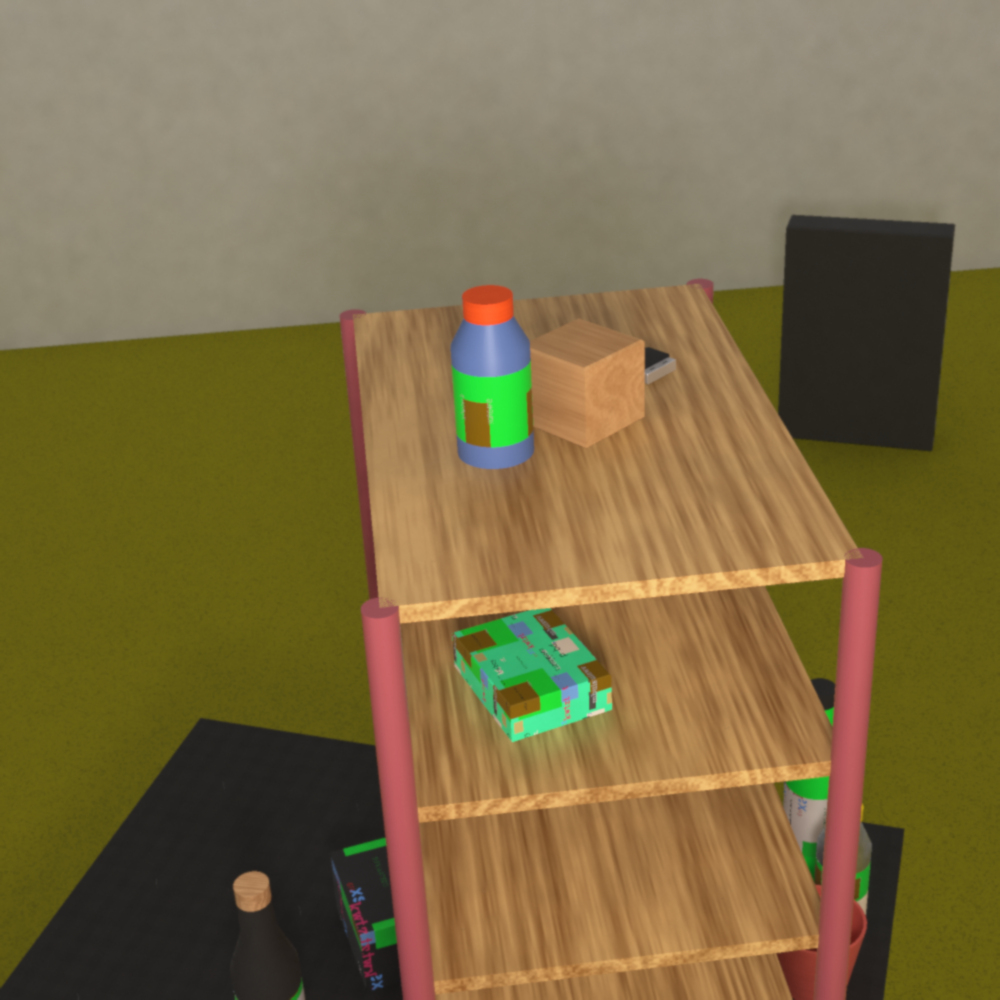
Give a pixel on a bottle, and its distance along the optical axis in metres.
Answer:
(492,382), 0.950 metres

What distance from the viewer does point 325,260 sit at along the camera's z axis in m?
4.481

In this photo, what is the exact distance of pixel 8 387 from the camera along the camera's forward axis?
4298 mm

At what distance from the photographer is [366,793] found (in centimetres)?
180.7

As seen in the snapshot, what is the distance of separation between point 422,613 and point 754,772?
0.752ft

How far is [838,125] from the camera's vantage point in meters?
4.434

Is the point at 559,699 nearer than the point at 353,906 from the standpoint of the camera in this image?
Yes

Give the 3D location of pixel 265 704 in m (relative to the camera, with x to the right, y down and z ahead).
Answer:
(-0.441, 0.385, 3.020)

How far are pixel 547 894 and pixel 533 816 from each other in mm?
77

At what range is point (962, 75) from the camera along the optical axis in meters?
4.398

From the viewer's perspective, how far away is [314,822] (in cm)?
176.9

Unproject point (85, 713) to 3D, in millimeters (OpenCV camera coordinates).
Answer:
(-780, 402, 3022)

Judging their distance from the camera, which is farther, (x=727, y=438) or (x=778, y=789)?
(x=778, y=789)

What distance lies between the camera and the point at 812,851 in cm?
162.3

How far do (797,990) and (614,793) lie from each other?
2.217ft

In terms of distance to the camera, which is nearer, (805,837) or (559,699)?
(559,699)

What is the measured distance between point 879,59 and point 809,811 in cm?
322.1

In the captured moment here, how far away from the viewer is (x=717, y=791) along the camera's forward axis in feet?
3.717

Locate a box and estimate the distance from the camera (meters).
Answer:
(532, 672), 0.984 meters
